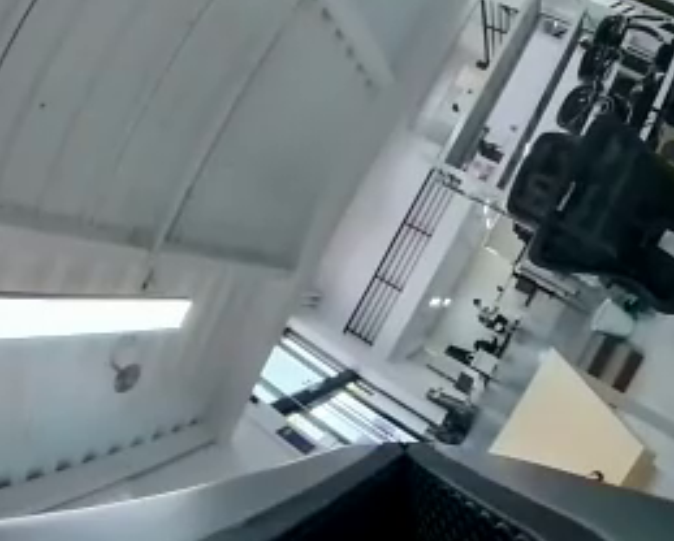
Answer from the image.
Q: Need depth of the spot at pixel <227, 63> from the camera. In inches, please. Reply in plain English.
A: The range from the camera to the spot at pixel <227, 63> is 80.7in.
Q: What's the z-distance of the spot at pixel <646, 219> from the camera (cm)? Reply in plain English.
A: From the lens, the spot at pixel <646, 219> is about 93.5cm away.
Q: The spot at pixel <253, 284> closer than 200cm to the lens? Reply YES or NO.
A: NO
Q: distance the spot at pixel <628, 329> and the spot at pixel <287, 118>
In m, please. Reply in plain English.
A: The straight-line distance between the spot at pixel <628, 329> and the spot at pixel <287, 118> is 2.850m.
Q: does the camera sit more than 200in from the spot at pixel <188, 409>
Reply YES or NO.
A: NO
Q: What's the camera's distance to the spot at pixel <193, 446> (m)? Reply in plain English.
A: From where the picture was taken, the spot at pixel <193, 446> is about 3.337m away.
